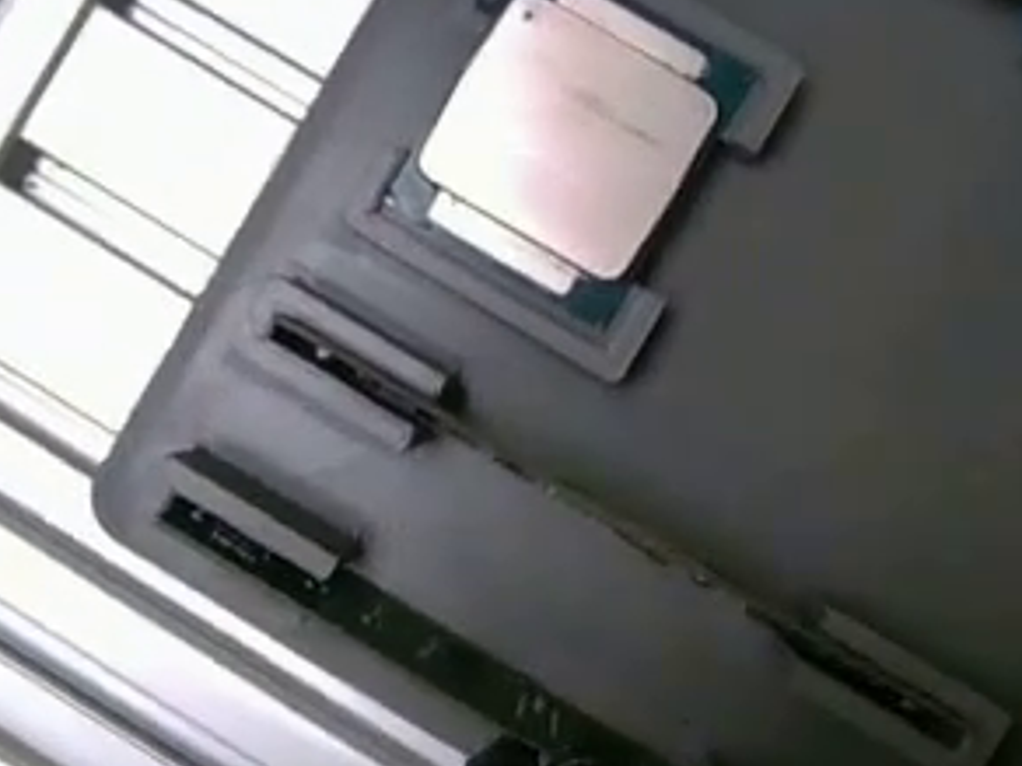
teleop here, will the square silver processor fit between the pads at 0.03m open? Return JSON.
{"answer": false}

What's the camera depth reading for the square silver processor in m? Return JSON.
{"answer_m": 0.237}

what is distance between the grey parts holder near [628, 561] and the square silver processor near [565, 134]
Use m. Return JSON.
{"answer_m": 0.077}

